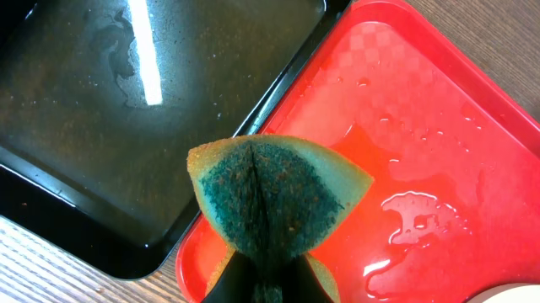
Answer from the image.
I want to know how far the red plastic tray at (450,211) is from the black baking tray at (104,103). It comes to 12.5 in.
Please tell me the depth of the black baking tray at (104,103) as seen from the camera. Roughly 8.0 in from the viewpoint.
